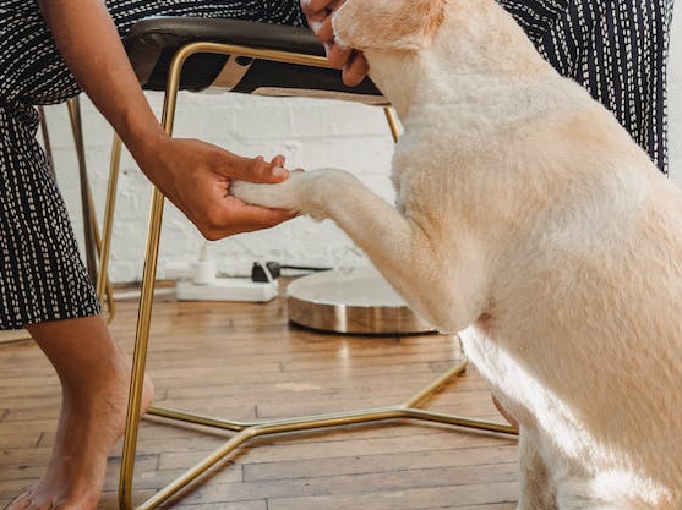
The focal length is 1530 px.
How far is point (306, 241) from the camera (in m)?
2.624
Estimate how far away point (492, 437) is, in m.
1.589
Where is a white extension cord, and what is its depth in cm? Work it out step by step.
Pixel: (221, 285)
Edges: (176, 279), (277, 294)
Apparent size = sqrt((277 - 176)^2 + (294 - 279)^2) = 102 px
True size: about 15.8 cm
Distance = focal length * true size / apparent size = 1530 * 15.8 / 102 = 237.0 cm
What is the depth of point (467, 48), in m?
1.251
